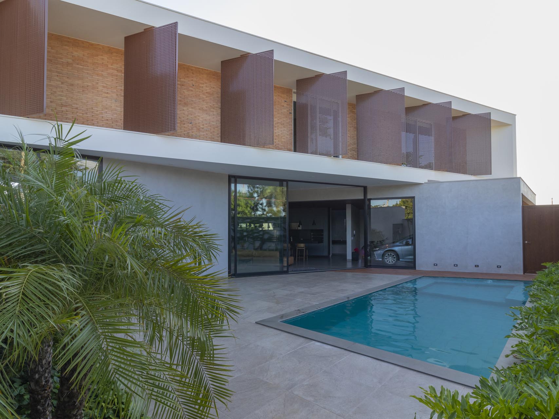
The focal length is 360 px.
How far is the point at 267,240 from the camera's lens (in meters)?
11.4

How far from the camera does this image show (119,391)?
1.67m

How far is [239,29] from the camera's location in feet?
31.8

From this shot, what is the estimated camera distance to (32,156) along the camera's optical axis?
9.89 ft

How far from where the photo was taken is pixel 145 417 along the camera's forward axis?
2.10 meters

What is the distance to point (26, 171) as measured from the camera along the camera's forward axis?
8.70 ft

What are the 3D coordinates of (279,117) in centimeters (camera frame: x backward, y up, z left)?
(-1196, 305, -1)

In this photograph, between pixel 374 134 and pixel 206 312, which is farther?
pixel 374 134

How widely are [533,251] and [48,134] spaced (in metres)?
13.5

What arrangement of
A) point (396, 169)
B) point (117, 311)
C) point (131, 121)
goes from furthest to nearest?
point (396, 169) > point (131, 121) > point (117, 311)

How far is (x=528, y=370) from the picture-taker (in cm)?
259

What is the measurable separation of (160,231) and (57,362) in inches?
50.8

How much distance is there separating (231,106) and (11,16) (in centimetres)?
487

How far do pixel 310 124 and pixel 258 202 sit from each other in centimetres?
291

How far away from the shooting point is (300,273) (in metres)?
12.1

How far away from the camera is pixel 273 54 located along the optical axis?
9796mm

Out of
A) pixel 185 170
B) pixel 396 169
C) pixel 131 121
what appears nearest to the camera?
pixel 131 121

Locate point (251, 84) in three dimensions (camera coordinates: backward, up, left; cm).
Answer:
(-976, 337, 75)

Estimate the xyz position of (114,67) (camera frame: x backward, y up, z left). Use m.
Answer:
(-9.27, 3.61, 4.20)

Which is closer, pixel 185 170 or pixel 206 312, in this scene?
pixel 206 312

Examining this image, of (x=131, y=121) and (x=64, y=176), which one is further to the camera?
(x=131, y=121)

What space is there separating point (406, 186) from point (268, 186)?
5.21 meters

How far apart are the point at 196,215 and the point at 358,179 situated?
5.47 metres
